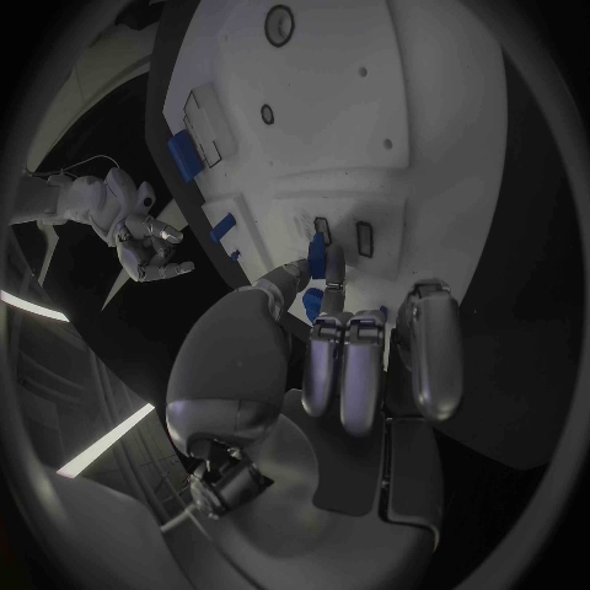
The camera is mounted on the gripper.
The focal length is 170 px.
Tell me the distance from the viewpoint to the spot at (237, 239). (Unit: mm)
I'd estimate 249mm.
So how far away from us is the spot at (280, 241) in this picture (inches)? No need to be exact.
8in, roughly.
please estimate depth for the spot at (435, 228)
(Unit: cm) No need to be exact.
The depth is 8cm.
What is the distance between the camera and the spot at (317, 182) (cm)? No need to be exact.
It's about 11cm away.
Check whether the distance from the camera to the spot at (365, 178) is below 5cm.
No
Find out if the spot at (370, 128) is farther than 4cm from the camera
Yes
